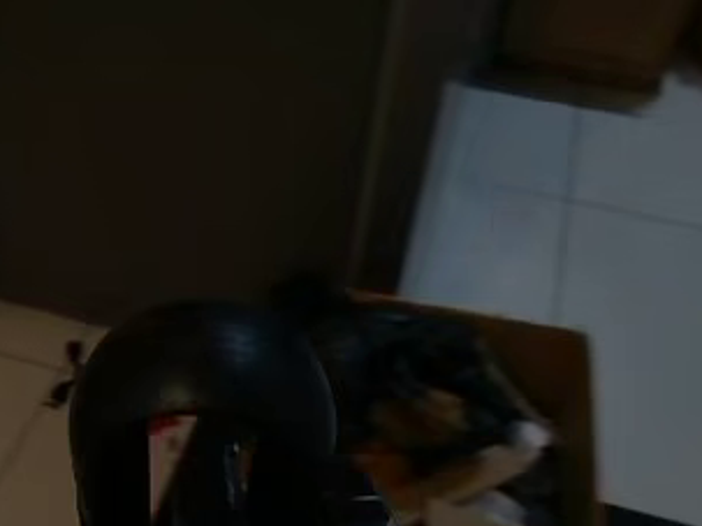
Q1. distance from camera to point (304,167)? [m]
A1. In this image, the depth of point (304,167) is roughly 0.903 m.

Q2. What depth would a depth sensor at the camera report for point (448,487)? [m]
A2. Measured from the camera, point (448,487) is 0.781 m away.

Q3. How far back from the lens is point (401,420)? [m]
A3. Point (401,420) has a depth from the camera of 0.754 m.

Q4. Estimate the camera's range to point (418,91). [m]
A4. The range from the camera to point (418,91) is 0.834 m.

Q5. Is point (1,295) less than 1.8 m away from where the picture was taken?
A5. yes

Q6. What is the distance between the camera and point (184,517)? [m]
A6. From the look of it, point (184,517) is 0.080 m from the camera.

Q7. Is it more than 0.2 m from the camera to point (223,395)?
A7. no

